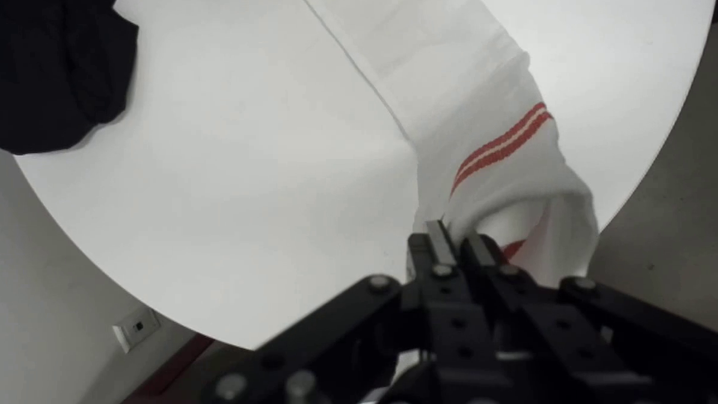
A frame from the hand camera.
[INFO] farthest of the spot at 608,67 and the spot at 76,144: spot at 76,144
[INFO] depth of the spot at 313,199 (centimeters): 57
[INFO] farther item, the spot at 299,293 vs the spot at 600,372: spot at 299,293
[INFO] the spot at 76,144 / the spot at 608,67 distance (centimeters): 67
